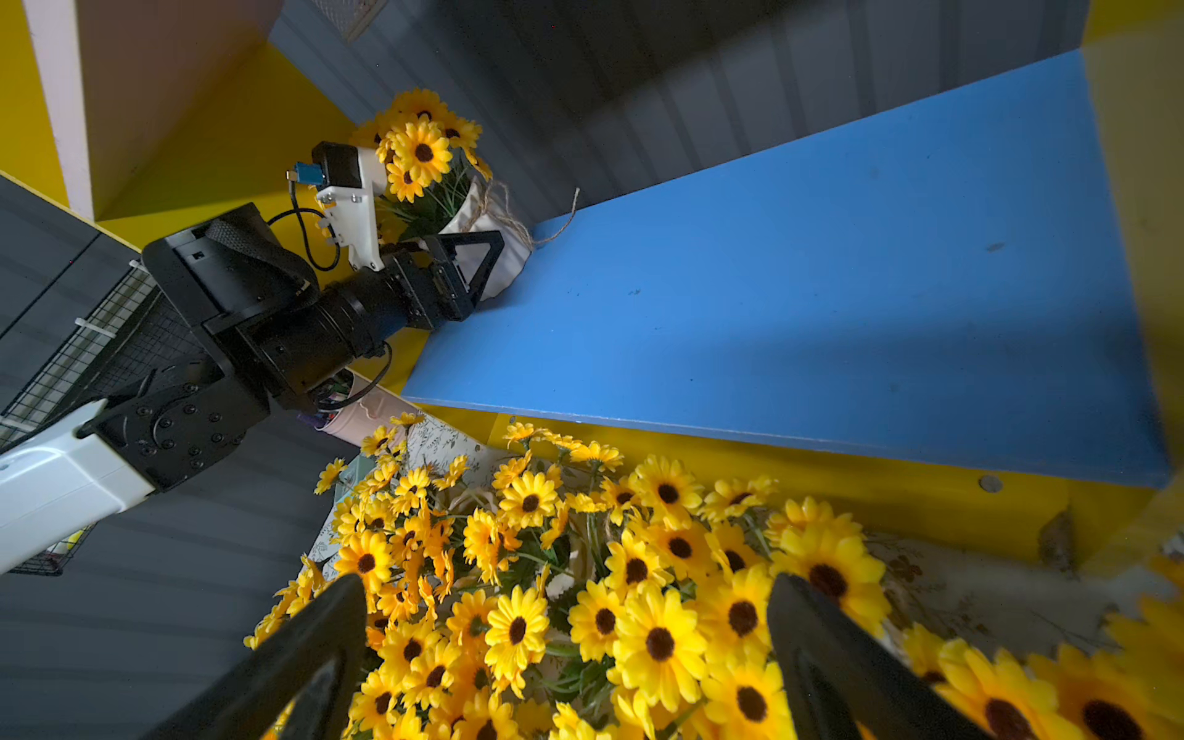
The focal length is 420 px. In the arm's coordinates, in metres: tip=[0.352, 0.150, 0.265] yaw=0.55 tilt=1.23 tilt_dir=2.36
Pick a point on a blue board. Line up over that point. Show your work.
Blue board: pixel (800, 256)
Spot straight below the gripper: (719, 654)
Error right in the picture ≈ 0.083 m
Error up in the picture ≈ 0.173 m
Picture right, in the arm's axes = (cos(yaw), sin(yaw)) = (cos(0.55), sin(0.55)) = (0.853, 0.523)
Picture up, in the arm's axes = (-sin(yaw), cos(yaw)) = (-0.523, 0.853)
Move = error right * picture right + error up * picture up = 0.083 * (0.853, 0.523) + 0.173 * (-0.523, 0.853) = (-0.020, 0.191) m
Target = tip + move = (0.352, 0.150) + (-0.020, 0.191) = (0.332, 0.341) m
Distance to move = sqrt((-0.020)^2 + 0.191^2) = 0.192 m
Lined up to begin with (within 0.02 m)? 0.192 >= 0.02, so no
